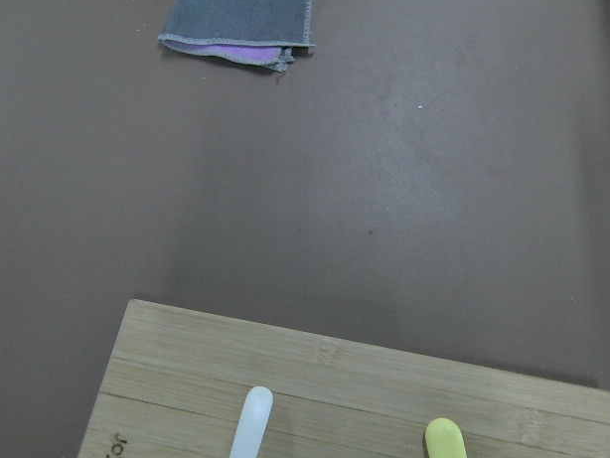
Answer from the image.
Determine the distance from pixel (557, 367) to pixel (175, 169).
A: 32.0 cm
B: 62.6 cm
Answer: A
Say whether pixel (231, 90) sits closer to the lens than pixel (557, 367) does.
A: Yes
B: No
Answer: B
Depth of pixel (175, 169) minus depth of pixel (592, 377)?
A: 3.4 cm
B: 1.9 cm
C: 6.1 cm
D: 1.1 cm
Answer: C
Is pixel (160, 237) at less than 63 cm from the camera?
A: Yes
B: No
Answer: A
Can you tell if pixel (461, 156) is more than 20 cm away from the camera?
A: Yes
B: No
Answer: A
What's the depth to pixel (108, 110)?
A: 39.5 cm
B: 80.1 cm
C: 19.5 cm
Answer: A
